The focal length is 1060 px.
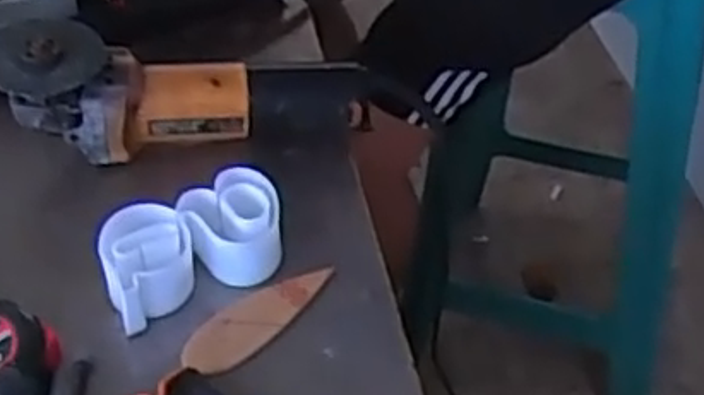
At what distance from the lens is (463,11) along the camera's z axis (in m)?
1.09

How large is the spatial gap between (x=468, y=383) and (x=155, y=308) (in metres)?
1.04

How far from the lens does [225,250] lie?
694 mm

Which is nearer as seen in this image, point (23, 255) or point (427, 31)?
point (23, 255)

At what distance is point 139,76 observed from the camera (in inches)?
30.12

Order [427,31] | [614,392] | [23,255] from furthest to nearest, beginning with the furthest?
[614,392] → [427,31] → [23,255]

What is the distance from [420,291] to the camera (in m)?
1.36

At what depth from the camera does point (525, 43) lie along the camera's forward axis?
1.09 metres

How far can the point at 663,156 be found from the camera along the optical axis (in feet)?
4.97

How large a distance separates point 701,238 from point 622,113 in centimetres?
46.7

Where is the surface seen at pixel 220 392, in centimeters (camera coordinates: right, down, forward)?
(-7.9, 11.7, 63.5)

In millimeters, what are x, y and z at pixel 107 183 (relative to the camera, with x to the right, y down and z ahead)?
(-186, -10, 800)

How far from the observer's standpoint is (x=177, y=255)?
0.69m

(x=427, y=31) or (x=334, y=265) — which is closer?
(x=334, y=265)

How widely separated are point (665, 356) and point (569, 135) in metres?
0.68

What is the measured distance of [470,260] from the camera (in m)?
1.80

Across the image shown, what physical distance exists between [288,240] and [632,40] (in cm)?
70.6

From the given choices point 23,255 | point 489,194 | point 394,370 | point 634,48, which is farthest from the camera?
point 489,194

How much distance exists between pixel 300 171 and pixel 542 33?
1.315 feet

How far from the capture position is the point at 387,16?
1.15m

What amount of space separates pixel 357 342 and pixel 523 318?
2.784 feet

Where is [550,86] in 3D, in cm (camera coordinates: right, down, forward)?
(36.8, -20.6, 197.9)

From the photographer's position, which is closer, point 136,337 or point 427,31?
point 136,337
